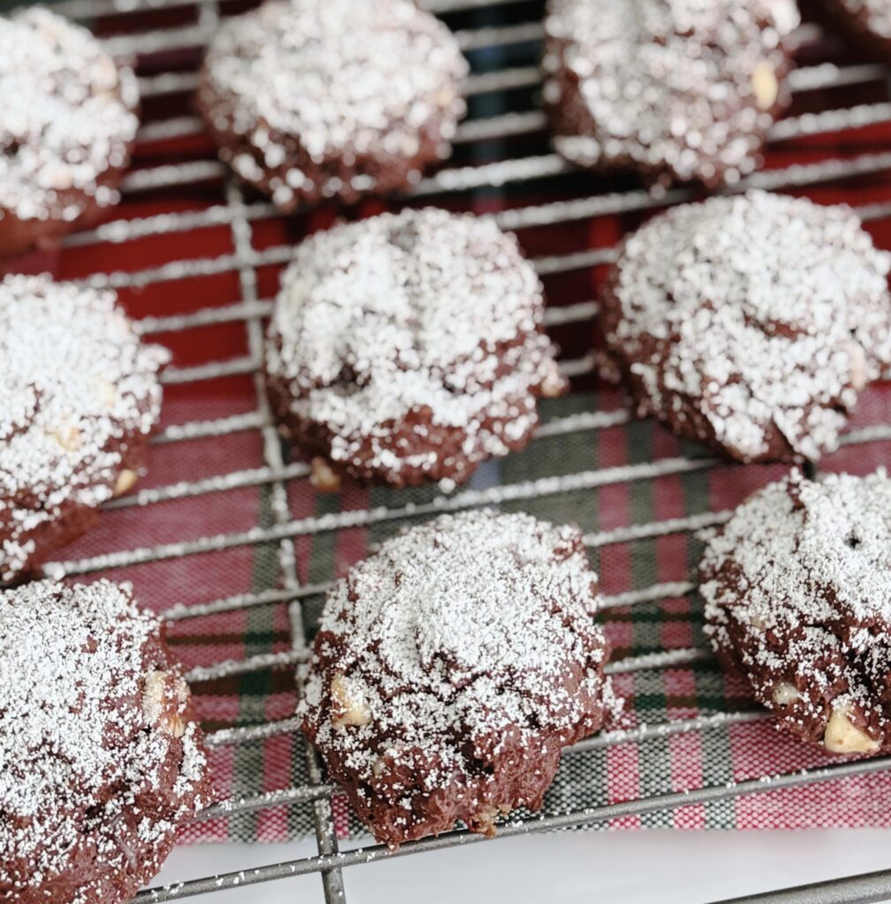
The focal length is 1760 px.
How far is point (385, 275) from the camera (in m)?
0.34
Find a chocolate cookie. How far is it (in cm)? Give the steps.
Position in the image: (456, 672)
Endpoints: (362, 818), (552, 525)
Span in pixels = √((552 - 362)² + (818 - 525)²) = 349 px
Real span ≈ 6.0 cm
Depth = focal length × real span / span in pixels = 1760 × 6.0 / 349 = 30.3 cm
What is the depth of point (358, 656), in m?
0.31
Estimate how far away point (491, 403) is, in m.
0.33
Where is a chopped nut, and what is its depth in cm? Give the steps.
Position in the image: (162, 704)
Endpoints: (155, 672), (174, 737)
Span in pixels = √((174 - 155)² + (737 - 672)²) = 68 px
Real span ≈ 1.2 cm
Depth = focal length × real span / span in pixels = 1760 × 1.2 / 68 = 31.1 cm
